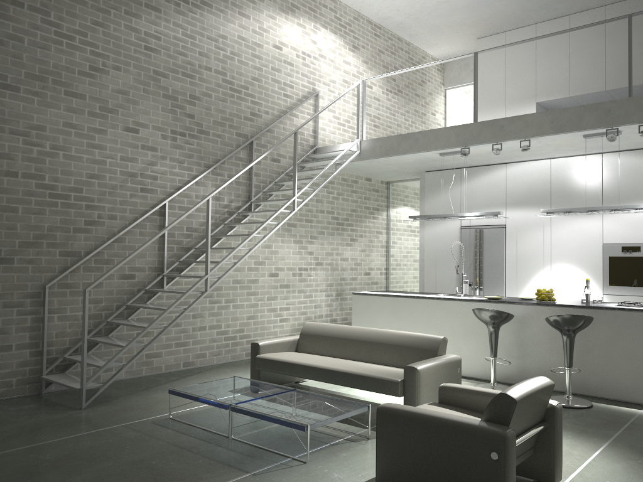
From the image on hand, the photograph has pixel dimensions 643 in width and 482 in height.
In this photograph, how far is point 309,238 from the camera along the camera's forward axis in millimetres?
9084

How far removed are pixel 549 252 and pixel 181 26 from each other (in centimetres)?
602

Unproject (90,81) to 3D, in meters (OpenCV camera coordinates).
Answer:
(-2.60, -1.79, 6.27)

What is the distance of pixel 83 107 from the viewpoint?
621 centimetres

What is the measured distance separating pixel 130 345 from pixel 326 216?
456 cm

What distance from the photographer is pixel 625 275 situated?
296 inches

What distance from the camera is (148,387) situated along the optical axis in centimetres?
615

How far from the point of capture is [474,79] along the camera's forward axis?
292 inches

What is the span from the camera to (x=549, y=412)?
3.53 meters

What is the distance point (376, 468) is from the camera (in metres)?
3.42

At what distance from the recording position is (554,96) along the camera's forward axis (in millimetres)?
10289

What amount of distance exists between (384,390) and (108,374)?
3.37 meters

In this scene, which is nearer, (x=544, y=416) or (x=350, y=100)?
(x=544, y=416)

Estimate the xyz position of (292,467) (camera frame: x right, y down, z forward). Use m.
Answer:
(-0.20, 1.56, 3.82)

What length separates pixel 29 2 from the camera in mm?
5774

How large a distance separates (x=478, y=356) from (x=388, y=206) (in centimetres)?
454

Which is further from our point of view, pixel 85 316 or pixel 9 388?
pixel 9 388

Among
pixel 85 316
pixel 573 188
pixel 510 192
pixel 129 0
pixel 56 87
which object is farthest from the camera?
pixel 510 192

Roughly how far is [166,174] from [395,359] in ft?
12.0

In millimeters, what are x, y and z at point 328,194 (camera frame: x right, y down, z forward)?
(112, -794, 9450)

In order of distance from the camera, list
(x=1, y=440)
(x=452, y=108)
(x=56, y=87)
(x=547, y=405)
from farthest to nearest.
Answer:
1. (x=452, y=108)
2. (x=56, y=87)
3. (x=1, y=440)
4. (x=547, y=405)

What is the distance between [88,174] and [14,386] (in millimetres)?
2352
